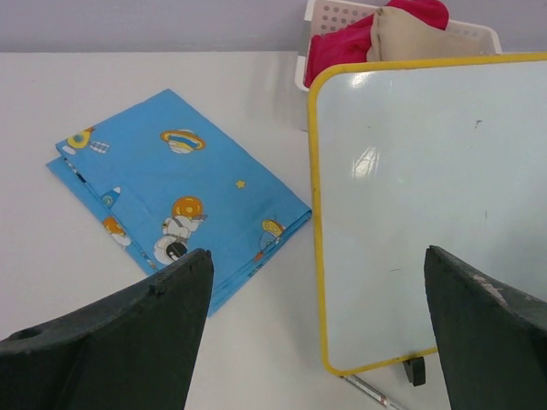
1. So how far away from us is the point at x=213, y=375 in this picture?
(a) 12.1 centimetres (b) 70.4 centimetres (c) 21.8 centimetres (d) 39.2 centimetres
d
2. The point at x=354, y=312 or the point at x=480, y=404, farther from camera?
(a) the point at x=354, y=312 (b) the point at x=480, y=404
a
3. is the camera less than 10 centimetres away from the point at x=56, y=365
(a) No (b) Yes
b
